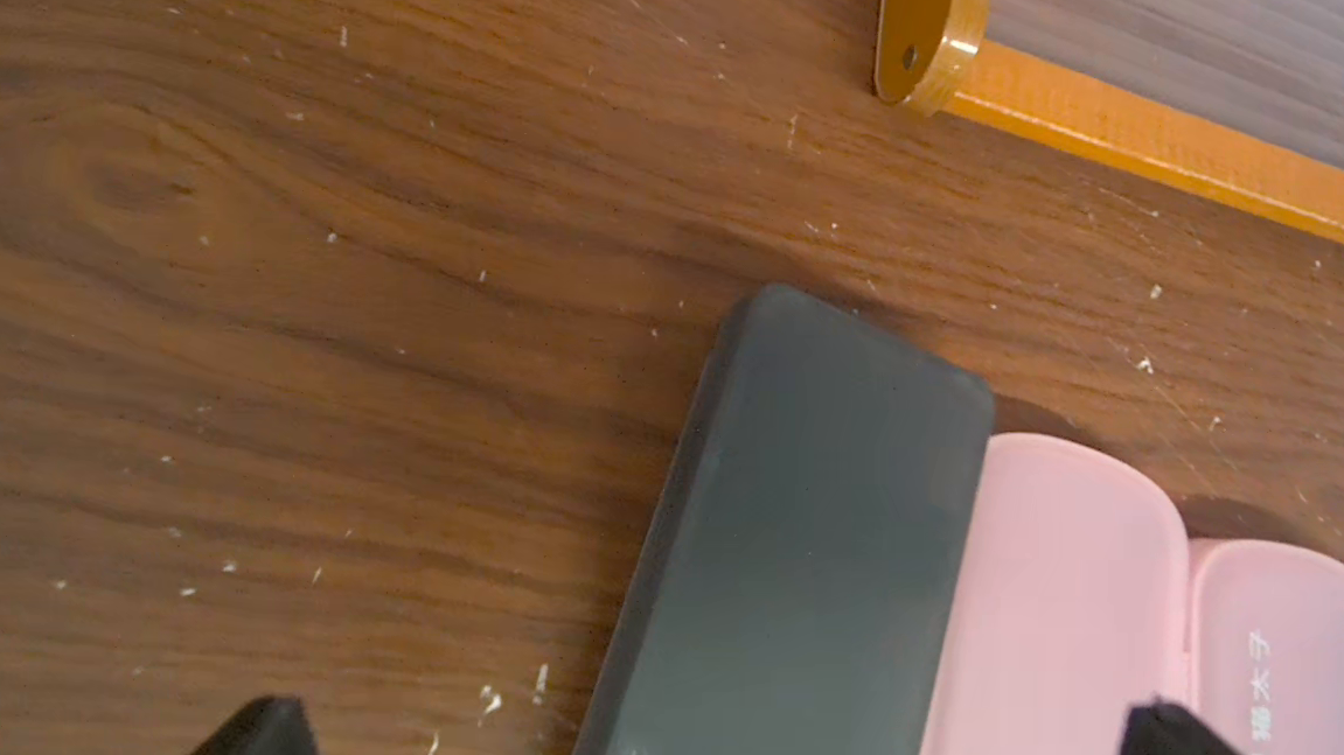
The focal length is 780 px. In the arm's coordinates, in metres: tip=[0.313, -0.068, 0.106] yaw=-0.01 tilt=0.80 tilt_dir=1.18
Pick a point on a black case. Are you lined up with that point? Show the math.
Black case: at (807, 544)
Going straight down, the gripper lands at: (608, 619)
Gap right in the image: about 0.041 m
Gap up in the image: about 0.013 m
Image right, in the arm's axes = (cos(yaw), sin(yaw)) = (cos(-0.01), sin(-0.01)) = (1.000, -0.010)
Image up, in the arm's axes = (-sin(yaw), cos(yaw)) = (0.010, 1.000)
Move = gap right * image right + gap up * image up = 0.041 * (1.000, -0.010) + 0.013 * (0.010, 1.000) = (0.041, 0.013) m
Target = tip + move = (0.313, -0.068) + (0.041, 0.013) = (0.354, -0.055) m
Distance to move = sqrt(0.041^2 + 0.013^2) = 0.043 m
Lined up (within 0.02 m)? 0.043 >= 0.02, so no
